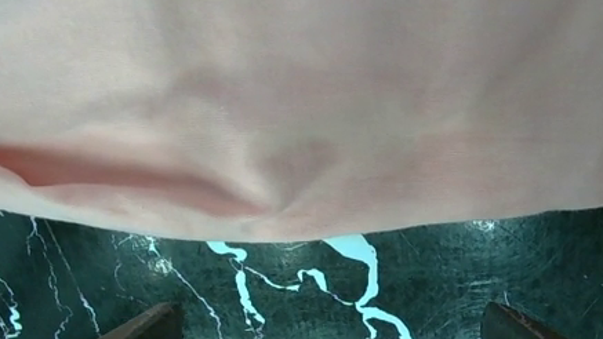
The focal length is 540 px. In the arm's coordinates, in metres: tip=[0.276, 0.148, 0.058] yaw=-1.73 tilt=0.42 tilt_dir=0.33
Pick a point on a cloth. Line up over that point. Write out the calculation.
Cloth: pixel (188, 75)
Where the gripper would land: (360, 235)
Gap right in the image: about -0.054 m
Gap up in the image: about 0.055 m
Image right, in the arm's axes = (cos(yaw), sin(yaw)) = (cos(-1.73), sin(-1.73)) = (-0.159, -0.987)
Image up, in the arm's axes = (-sin(yaw), cos(yaw)) = (0.987, -0.159)
Move = gap right * image right + gap up * image up = -0.054 * (-0.159, -0.987) + 0.055 * (0.987, -0.159) = (0.063, 0.045) m
Goal = tip + move = (0.276, 0.148) + (0.063, 0.045) = (0.339, 0.193) m
Length of the move = sqrt(0.063^2 + 0.045^2) = 0.077 m
Lined up already (within 0.02 m)? 0.077 >= 0.02, so no
